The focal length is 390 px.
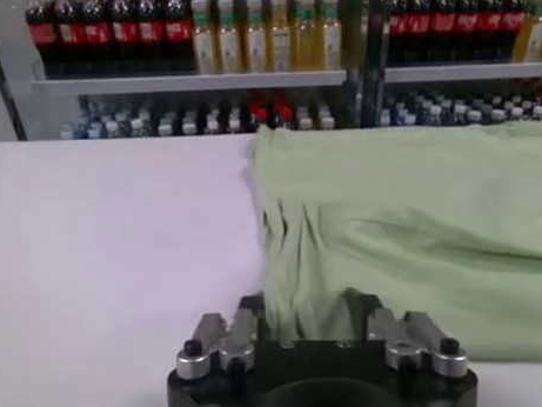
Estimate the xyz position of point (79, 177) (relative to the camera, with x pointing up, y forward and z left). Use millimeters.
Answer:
(27, 398, 193)

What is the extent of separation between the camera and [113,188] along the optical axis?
1.232 feet

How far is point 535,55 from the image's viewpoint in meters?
1.179

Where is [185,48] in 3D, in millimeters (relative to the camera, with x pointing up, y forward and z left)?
(444, 1133, 246)

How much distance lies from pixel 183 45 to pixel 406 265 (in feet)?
3.443

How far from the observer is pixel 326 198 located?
0.347 metres

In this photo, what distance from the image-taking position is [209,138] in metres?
0.474

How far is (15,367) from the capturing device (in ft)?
0.687

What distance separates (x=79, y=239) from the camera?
0.307 metres

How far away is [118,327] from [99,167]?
23.4 cm

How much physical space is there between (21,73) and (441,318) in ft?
4.080

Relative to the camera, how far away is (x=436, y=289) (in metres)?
0.251

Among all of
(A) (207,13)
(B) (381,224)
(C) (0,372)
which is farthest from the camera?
(A) (207,13)

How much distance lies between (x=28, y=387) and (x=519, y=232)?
1.125ft

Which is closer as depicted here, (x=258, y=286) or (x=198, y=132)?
(x=258, y=286)

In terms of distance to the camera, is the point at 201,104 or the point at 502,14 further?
the point at 201,104

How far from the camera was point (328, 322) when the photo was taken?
9.55 inches

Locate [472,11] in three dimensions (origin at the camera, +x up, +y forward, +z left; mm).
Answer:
(562, 1118, -590)

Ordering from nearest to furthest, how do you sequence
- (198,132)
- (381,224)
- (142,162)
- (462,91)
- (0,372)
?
1. (0,372)
2. (381,224)
3. (142,162)
4. (198,132)
5. (462,91)

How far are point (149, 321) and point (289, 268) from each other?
96 millimetres

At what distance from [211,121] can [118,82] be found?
28.7 cm

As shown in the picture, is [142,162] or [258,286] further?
[142,162]

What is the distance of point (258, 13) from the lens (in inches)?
43.38
